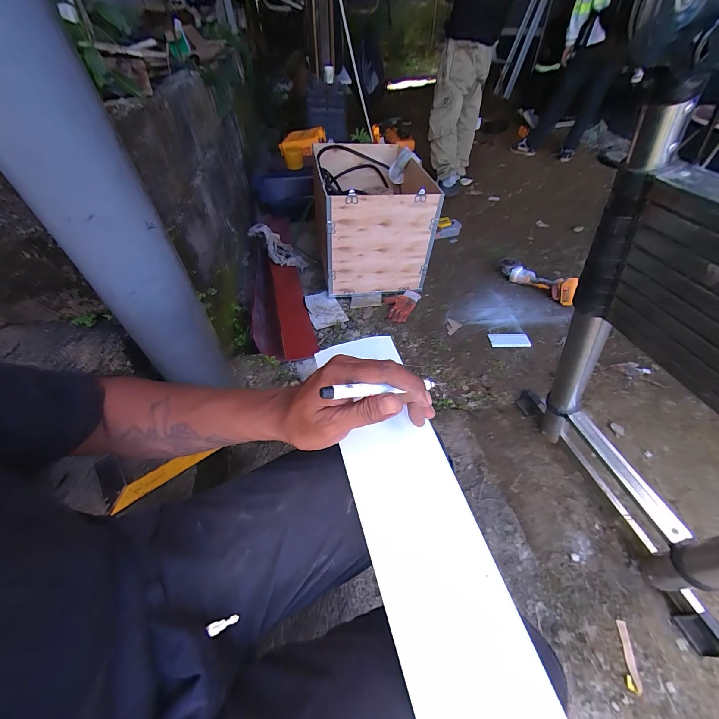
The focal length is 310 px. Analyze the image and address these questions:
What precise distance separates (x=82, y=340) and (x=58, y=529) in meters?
0.64

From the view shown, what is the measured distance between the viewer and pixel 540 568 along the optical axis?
74.1cm

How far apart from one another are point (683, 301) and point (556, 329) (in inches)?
39.67

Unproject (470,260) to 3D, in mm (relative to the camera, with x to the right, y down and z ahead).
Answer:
(603, -538, 1667)

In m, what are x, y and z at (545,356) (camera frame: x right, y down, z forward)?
(0.739, -0.011, 1.227)

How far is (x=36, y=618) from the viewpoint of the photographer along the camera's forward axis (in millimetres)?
197

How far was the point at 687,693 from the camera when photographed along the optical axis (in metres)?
0.61

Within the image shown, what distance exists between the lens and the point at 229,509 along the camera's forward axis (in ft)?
1.05

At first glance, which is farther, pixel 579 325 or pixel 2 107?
pixel 579 325

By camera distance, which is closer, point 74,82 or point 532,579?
point 74,82

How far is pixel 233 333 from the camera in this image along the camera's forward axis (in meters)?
1.10

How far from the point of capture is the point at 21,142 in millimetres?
391

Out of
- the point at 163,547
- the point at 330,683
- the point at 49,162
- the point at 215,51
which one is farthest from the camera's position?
the point at 215,51

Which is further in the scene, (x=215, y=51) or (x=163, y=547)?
(x=215, y=51)

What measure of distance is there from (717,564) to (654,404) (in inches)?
28.01

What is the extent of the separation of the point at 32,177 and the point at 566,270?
1.93m

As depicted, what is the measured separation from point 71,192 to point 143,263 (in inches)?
4.89

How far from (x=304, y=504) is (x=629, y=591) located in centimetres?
88.9

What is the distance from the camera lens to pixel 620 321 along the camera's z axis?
50.2 cm

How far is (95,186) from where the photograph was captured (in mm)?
448

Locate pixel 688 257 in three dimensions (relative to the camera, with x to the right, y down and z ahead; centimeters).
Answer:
(38.8, -12.0, 36.3)

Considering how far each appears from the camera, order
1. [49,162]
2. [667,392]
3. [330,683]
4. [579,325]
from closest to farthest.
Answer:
[330,683] < [49,162] < [579,325] < [667,392]

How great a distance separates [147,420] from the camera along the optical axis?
0.33 m
